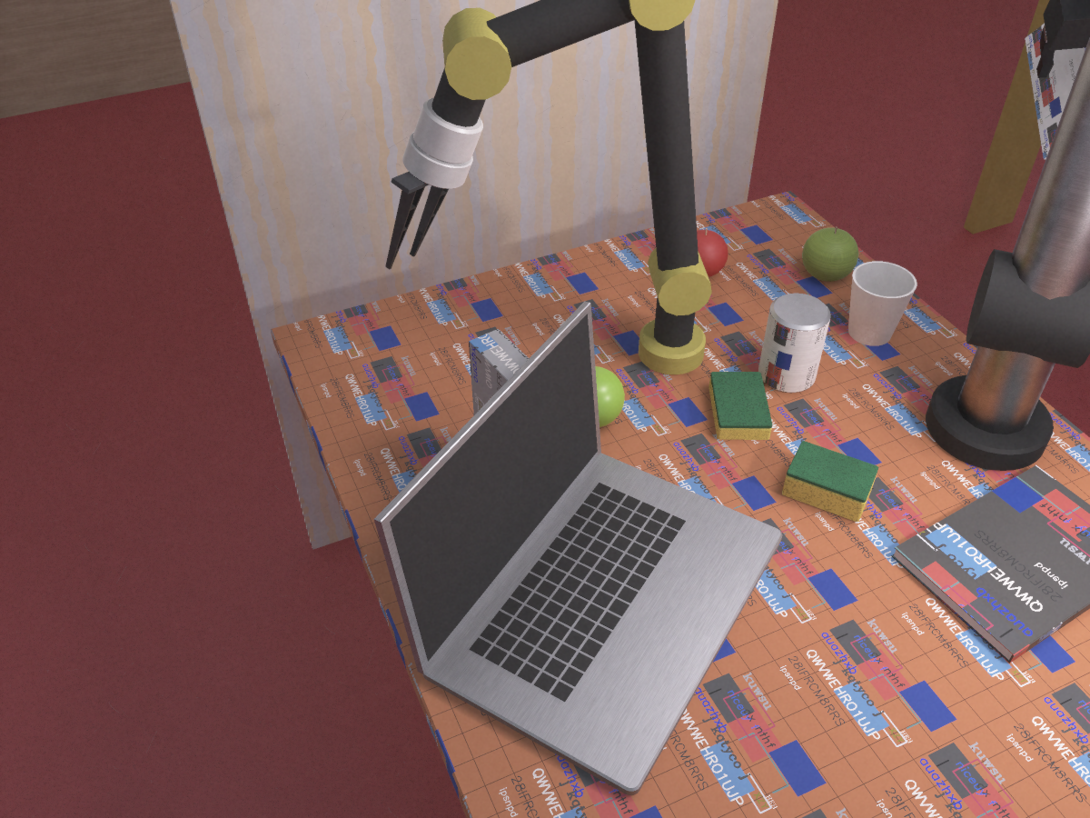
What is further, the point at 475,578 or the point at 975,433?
the point at 975,433

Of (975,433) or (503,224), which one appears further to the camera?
(503,224)

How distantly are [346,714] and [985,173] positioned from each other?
204.4 centimetres

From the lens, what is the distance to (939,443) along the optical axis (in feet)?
3.960

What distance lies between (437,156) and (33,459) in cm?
142.9

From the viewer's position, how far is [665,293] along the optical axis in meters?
1.220

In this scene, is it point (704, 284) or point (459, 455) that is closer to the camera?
point (459, 455)

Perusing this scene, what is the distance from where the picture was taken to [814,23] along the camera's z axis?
3.674 meters

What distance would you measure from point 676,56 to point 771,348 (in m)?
0.393

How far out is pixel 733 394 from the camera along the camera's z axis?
1244 mm

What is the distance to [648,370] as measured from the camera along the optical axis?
1.317m

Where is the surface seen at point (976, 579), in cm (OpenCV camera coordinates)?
(45.5, 17.9, 104.9)

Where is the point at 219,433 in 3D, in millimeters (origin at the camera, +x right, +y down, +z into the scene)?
(-692, 53, 2118)

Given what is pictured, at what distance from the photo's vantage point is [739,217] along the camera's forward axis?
62.40 inches

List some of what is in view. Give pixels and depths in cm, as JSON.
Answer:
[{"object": "sponge", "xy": [739, 405], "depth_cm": 122.8}]

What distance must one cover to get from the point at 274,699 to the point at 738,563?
94.0 centimetres

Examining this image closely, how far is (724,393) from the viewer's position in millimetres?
1245

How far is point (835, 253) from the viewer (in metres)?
1.407
